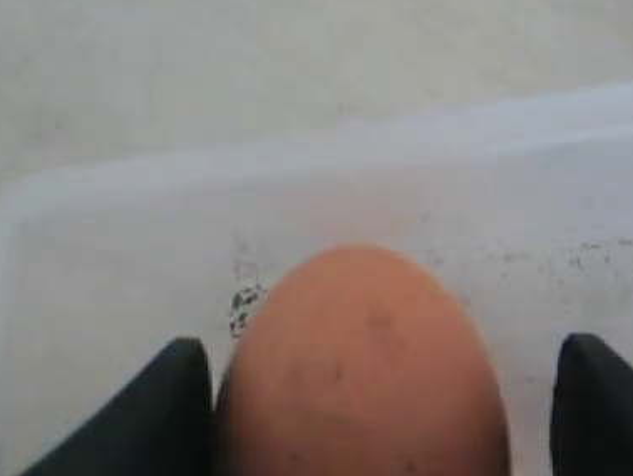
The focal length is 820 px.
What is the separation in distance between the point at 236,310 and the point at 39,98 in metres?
0.073

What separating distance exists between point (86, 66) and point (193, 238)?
0.169 ft

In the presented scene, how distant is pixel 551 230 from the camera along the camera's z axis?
0.147 metres

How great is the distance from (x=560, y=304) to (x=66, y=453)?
0.287 ft

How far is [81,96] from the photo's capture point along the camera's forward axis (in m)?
0.191

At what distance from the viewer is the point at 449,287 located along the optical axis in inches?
5.95

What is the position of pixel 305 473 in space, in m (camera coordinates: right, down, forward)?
(-0.001, 0.027, 0.098)

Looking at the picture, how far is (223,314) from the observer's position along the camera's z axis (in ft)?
0.547

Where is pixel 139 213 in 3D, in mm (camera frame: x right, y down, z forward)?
(-37, -5, 179)

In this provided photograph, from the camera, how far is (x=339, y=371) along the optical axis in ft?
0.327

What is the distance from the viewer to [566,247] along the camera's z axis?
0.476 feet

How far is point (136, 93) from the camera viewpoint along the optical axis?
0.186m

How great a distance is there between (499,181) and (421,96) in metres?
0.024

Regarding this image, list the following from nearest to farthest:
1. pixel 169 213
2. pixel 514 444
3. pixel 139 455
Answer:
1. pixel 139 455
2. pixel 514 444
3. pixel 169 213

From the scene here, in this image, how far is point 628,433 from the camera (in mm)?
88

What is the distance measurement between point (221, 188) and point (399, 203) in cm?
3.9

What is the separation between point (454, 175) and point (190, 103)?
62mm

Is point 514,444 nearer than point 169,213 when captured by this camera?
Yes

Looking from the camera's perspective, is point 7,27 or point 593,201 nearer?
point 593,201

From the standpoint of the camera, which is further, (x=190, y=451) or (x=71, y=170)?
(x=71, y=170)

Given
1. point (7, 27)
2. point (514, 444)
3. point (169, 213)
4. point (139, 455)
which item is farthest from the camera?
point (7, 27)

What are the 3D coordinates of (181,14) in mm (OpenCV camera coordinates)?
(-30, -51, 187)

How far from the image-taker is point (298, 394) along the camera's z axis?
0.329 ft
